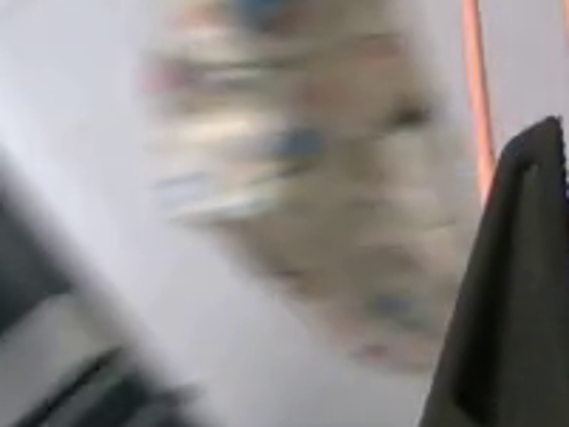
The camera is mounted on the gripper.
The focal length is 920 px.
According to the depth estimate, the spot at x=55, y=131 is 185 centimeters from the camera.
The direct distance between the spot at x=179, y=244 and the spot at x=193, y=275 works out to 7 centimeters.
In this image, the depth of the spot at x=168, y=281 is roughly 154 centimeters.
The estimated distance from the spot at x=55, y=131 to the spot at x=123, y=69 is 18 centimeters.
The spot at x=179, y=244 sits 158 centimeters from the camera.
